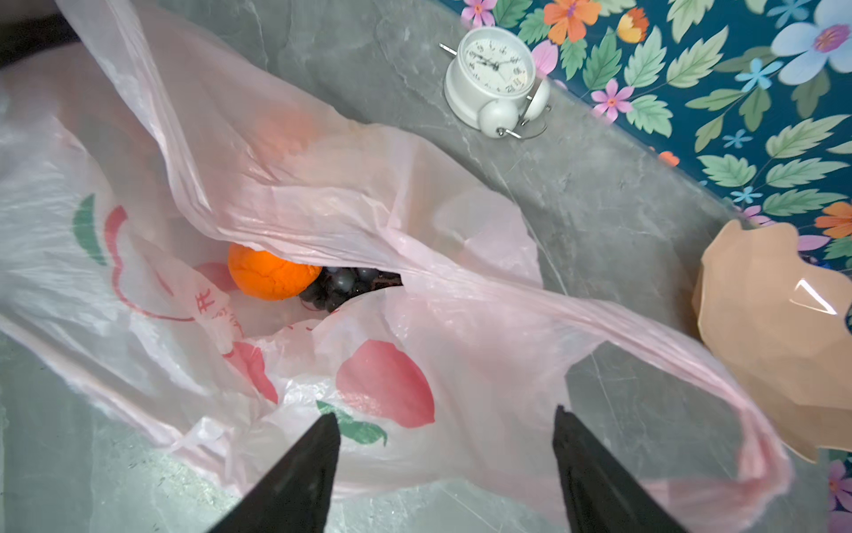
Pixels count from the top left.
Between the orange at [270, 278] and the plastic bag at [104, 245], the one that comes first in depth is the plastic bag.
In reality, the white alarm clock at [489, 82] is 5 inches wide.
